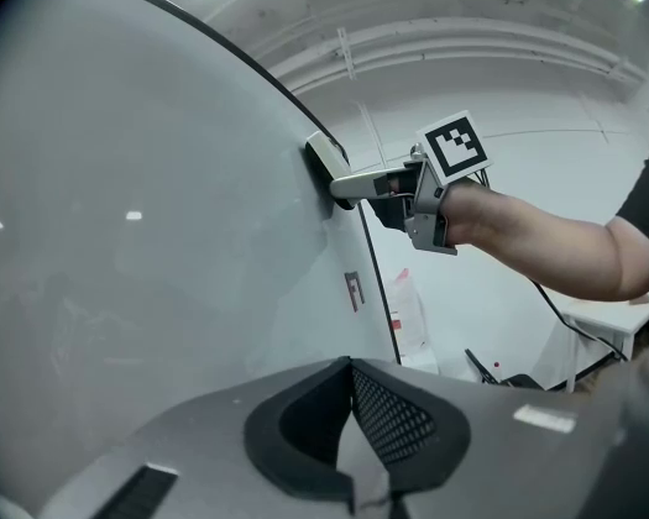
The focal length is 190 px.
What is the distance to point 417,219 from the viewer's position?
21.3 centimetres

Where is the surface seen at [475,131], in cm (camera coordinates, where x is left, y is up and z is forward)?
(-15.3, 13.7, 13.7)

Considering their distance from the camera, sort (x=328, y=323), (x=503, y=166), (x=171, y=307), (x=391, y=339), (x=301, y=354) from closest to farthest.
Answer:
(x=171, y=307), (x=301, y=354), (x=328, y=323), (x=391, y=339), (x=503, y=166)

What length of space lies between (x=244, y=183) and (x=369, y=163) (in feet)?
4.522

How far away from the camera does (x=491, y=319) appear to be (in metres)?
0.899

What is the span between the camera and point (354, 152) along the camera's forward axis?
4.399 ft

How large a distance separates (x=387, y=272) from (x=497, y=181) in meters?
1.039

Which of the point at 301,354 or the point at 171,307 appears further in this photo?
the point at 301,354

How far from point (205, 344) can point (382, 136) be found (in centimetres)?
162.8

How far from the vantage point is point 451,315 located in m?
1.000

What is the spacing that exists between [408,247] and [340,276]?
1037 millimetres

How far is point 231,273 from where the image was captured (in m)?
0.116

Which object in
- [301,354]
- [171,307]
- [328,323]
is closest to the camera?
[171,307]

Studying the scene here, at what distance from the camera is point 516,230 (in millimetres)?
150

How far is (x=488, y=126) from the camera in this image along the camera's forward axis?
0.956 metres

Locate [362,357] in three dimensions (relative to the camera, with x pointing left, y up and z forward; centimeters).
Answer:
(-5.1, -13.7, 23.6)

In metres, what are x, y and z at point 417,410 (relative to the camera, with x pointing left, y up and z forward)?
(-0.037, -0.063, 0.058)

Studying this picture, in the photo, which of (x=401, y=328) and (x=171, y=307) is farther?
(x=401, y=328)

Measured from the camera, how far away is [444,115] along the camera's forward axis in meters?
1.093

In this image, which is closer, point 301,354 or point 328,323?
point 301,354

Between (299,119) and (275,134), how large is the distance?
0.106m

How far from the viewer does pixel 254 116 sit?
170 millimetres

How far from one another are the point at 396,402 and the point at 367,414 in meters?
0.031
